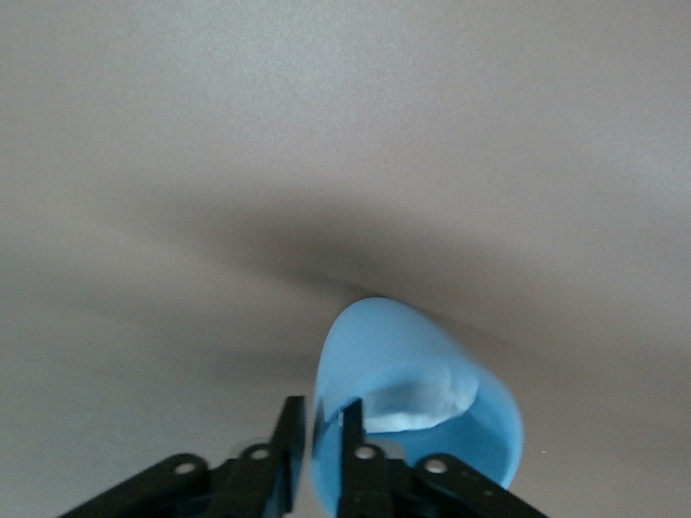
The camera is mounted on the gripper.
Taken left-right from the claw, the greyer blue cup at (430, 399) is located 4.9 cm right.
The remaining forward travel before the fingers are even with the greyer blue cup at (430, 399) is 3.6 cm.
